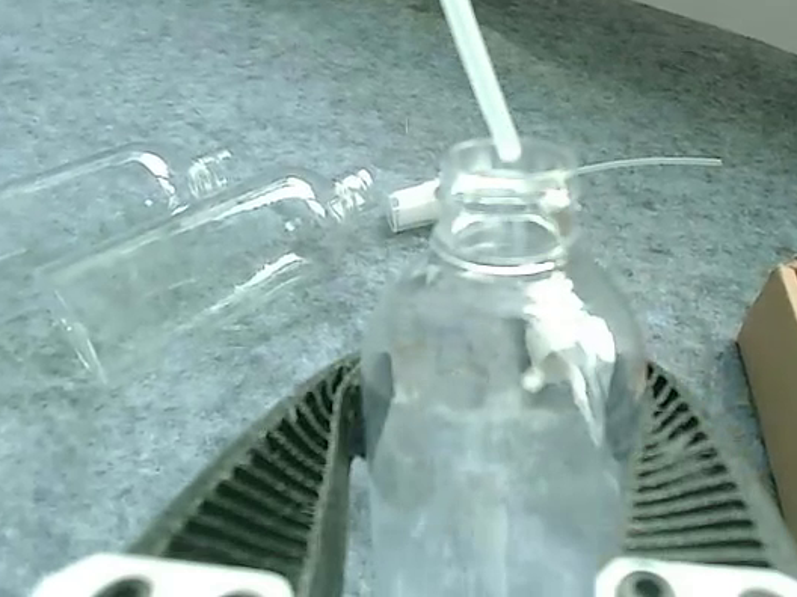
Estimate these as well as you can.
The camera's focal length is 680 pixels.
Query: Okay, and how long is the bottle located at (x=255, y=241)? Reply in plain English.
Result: The object referred to as the bottle located at (x=255, y=241) is roughly 0.120 meters long.
